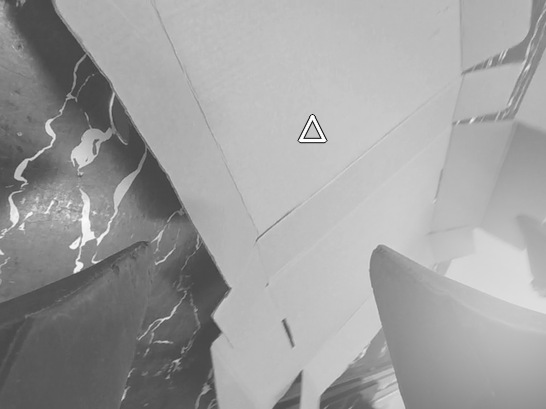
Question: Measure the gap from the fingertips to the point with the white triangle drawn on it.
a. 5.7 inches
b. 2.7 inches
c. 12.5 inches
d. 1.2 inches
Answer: a.

